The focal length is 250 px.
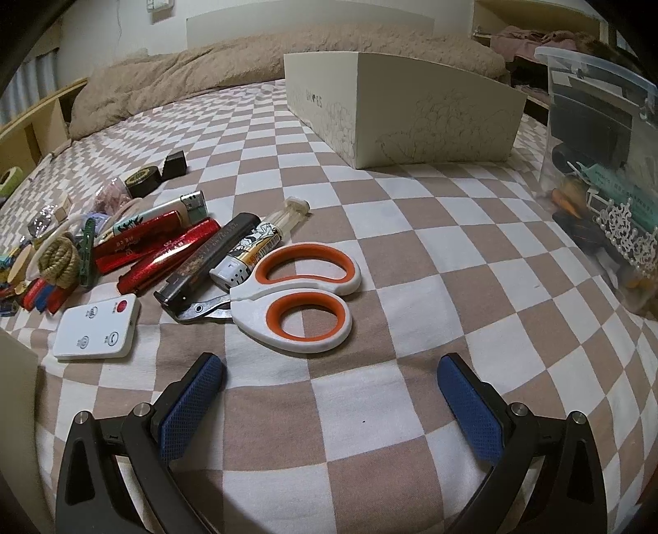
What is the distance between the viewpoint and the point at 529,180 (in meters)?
0.245

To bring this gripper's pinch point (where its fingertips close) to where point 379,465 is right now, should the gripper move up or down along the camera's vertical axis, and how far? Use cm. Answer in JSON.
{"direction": "down", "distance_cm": 2.8}

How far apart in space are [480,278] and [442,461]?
10.4 centimetres

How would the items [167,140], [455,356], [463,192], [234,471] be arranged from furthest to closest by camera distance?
[167,140]
[463,192]
[455,356]
[234,471]

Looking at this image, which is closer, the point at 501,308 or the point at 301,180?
the point at 501,308

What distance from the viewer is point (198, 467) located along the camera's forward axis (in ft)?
0.220

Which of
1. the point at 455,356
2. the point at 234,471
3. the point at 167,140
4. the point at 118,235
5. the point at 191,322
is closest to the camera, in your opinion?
the point at 234,471

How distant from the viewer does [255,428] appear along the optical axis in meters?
0.081

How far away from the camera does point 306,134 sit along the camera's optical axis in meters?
0.290

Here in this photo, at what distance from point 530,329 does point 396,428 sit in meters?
0.094

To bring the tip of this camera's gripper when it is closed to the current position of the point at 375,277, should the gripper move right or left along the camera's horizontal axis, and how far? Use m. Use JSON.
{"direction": "right", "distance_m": 0.022}

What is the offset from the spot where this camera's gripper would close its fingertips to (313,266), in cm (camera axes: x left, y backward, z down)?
(1.1, -0.8, -4.5)

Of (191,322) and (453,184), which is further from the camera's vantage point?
(453,184)

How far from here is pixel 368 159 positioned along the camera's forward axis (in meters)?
0.220

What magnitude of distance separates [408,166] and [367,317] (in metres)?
0.183

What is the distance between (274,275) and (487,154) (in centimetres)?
31.2

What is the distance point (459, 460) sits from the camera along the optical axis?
0.068 m

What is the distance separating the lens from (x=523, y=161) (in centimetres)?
28.0

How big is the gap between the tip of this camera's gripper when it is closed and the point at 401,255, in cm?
6.7

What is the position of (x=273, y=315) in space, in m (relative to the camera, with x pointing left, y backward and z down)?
(0.026, -0.112, 0.015)

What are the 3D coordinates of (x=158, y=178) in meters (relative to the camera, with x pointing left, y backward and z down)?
(0.184, -0.208, -0.111)

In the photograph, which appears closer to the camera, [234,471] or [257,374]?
[234,471]

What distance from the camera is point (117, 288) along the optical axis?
0.124 meters

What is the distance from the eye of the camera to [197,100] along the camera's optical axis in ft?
1.701

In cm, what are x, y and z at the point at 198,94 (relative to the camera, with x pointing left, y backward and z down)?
(47.4, -62.5, -67.2)

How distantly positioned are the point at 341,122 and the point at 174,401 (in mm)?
253

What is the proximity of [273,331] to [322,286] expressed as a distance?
32 mm
